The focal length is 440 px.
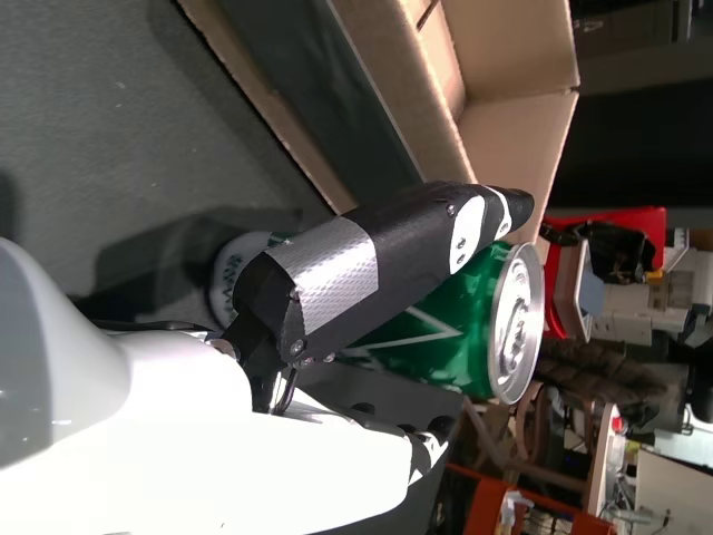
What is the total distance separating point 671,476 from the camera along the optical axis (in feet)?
5.386

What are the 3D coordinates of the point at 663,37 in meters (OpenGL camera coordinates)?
(1.625, 1.246, -2.322)

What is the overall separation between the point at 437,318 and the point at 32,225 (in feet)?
0.440

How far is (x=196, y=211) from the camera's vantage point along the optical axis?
189 millimetres

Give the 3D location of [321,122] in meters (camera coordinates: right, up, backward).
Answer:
(-0.017, 0.067, -0.197)

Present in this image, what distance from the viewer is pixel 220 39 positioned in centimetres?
18.0

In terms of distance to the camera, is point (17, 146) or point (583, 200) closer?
point (17, 146)

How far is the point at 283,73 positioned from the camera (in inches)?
7.15

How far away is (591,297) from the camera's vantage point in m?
1.974

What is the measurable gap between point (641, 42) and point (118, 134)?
9.862ft

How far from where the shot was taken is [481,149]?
34.2 cm

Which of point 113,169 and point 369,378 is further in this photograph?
point 369,378

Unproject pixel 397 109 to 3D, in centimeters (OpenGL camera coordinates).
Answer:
(1.5, 6.3, -17.2)

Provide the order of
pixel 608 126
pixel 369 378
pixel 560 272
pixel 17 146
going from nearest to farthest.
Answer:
pixel 17 146
pixel 369 378
pixel 560 272
pixel 608 126

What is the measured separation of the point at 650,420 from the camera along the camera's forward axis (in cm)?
213.2

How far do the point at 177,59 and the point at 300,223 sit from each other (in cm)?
9.7

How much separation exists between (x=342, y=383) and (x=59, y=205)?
19.0 centimetres

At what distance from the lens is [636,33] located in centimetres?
237.8

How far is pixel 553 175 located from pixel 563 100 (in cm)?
7.5

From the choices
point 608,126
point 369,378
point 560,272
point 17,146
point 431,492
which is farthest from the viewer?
point 608,126

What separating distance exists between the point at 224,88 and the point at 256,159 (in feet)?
0.114

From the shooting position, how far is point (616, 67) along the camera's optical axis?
2499 millimetres
